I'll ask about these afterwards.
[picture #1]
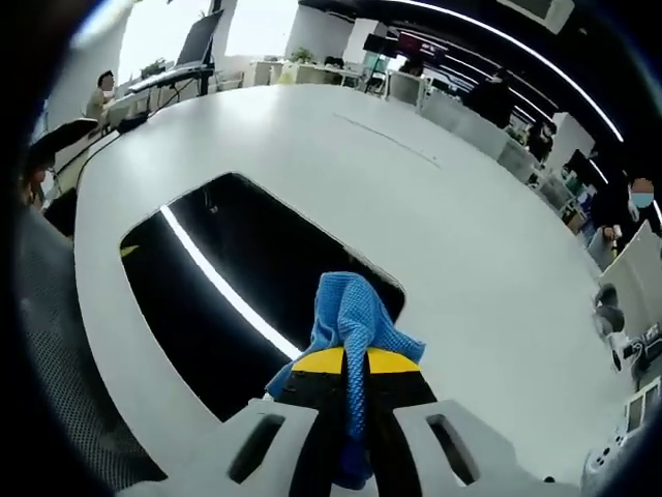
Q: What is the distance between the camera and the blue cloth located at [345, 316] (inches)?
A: approximately 4.8 inches
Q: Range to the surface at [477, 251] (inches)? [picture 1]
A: approximately 9.4 inches
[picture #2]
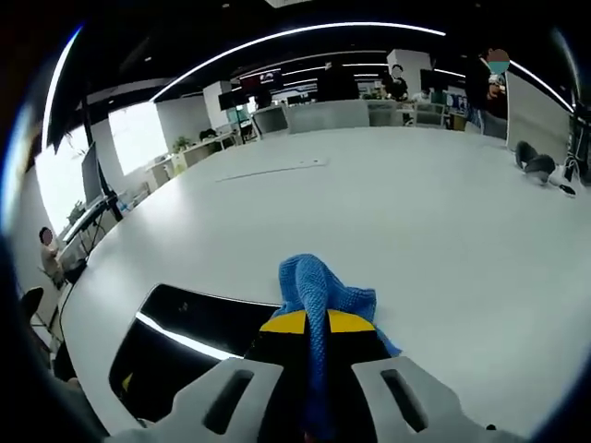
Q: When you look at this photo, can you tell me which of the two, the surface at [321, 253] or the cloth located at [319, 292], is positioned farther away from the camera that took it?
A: the surface at [321, 253]
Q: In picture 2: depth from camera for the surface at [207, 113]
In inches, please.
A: approximately 197.5 inches
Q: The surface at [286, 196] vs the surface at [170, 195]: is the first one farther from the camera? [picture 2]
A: no
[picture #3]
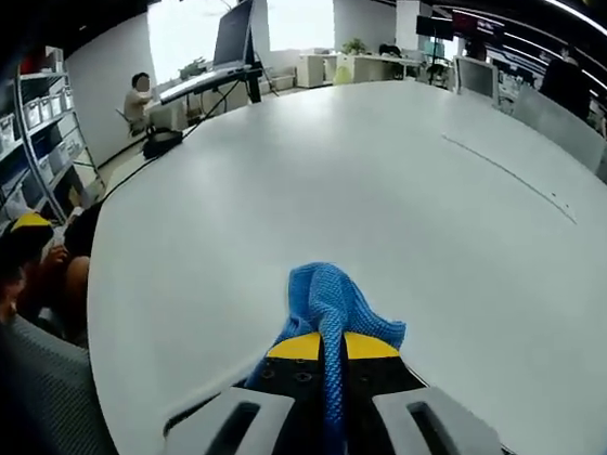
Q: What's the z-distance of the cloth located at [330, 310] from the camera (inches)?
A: approximately 4.4 inches
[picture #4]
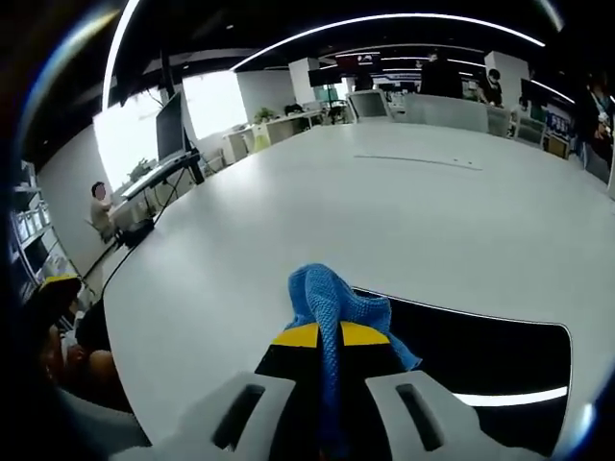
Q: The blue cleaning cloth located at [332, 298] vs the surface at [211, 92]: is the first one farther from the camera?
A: no
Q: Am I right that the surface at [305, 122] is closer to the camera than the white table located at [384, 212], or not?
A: no
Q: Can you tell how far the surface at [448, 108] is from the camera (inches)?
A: approximately 27.6 inches
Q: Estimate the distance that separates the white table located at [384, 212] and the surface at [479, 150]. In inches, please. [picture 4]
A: approximately 18.2 inches
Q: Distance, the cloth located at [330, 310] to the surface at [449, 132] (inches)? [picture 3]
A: approximately 16.4 inches
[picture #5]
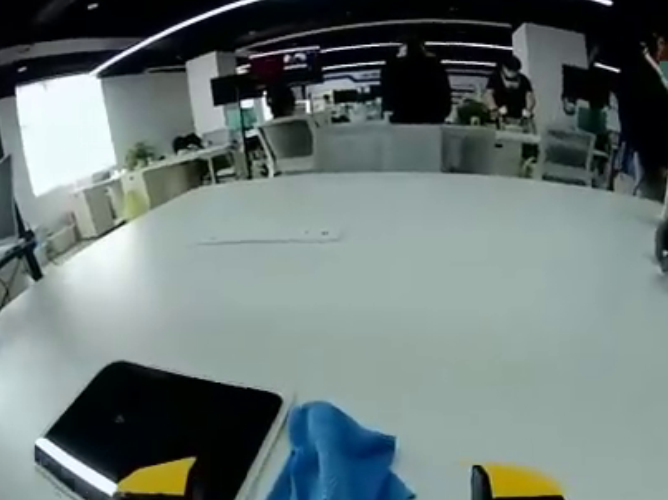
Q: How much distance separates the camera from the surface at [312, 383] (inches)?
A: approximately 11.2 inches
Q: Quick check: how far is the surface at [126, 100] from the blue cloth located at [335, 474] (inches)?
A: approximately 246.3 inches
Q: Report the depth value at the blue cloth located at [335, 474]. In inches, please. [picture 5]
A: approximately 6.6 inches
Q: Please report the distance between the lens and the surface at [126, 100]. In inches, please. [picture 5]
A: approximately 184.6 inches
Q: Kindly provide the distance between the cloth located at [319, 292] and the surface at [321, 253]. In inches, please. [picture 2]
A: approximately 3.1 inches
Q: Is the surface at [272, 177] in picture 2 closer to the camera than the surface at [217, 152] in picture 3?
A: no
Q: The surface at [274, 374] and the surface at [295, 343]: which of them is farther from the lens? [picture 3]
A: the surface at [295, 343]
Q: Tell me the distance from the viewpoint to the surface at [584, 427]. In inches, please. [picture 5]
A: approximately 7.6 inches
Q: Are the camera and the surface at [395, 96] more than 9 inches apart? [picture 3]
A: yes
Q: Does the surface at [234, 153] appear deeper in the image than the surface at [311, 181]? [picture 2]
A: yes
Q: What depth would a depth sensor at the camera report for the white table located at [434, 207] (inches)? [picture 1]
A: approximately 10.8 inches
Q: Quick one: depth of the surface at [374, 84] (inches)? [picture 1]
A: approximately 135.5 inches
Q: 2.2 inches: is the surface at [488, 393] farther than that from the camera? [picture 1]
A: yes
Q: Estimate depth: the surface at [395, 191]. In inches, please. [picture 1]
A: approximately 10.7 inches
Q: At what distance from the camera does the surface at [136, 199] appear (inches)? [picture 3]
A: approximately 11.1 inches
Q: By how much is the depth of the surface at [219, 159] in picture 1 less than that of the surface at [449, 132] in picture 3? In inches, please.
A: 4.4 inches
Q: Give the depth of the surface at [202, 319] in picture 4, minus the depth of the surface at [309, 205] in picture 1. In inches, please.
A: -2.2 inches
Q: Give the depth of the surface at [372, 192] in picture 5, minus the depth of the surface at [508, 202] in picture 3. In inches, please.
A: 26.9 inches
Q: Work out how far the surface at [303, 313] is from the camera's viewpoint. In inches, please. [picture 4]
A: approximately 5.0 inches
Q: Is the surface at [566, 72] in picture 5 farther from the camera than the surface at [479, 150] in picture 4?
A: yes
